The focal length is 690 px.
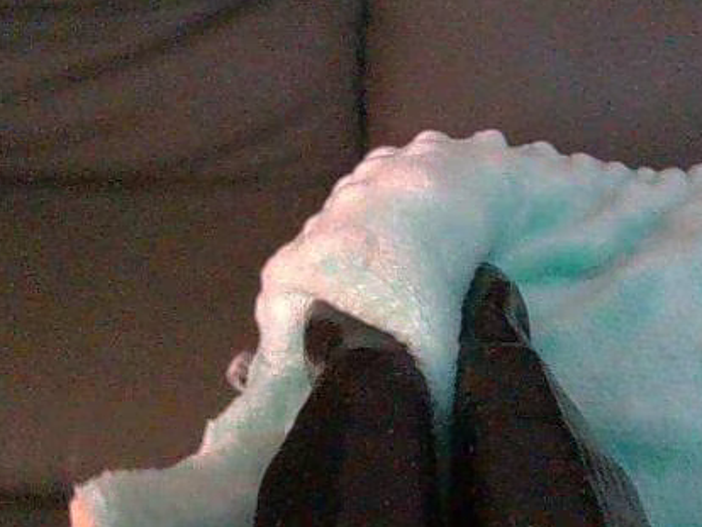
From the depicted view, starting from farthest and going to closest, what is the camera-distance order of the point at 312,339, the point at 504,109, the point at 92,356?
the point at 504,109
the point at 92,356
the point at 312,339

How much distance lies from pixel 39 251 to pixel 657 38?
0.477 m

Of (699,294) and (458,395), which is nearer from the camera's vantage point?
(458,395)

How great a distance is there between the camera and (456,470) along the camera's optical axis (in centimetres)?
6.7

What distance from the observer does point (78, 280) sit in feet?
1.546

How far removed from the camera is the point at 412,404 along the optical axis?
6.9 centimetres

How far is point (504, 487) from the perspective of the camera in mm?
60

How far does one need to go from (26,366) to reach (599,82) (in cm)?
44.1

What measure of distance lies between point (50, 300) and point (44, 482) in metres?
0.133

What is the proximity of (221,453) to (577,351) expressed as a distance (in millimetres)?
56

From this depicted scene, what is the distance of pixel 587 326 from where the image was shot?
0.358 feet

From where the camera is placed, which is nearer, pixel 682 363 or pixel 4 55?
pixel 682 363

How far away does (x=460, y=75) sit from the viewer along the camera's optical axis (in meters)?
0.529

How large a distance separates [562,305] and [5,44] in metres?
0.498

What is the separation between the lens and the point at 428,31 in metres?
0.531

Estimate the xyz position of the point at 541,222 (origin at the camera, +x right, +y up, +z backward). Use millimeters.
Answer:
(34, 7, -121)

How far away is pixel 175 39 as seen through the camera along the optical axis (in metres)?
0.505

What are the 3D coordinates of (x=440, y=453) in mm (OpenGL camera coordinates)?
(9, -20, -71)

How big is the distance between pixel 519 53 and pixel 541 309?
44.7 cm

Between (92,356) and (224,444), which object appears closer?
(224,444)

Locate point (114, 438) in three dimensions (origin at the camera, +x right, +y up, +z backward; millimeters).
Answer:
(-132, -98, -384)

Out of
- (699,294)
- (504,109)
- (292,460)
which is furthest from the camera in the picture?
(504,109)

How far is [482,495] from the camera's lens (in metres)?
0.060
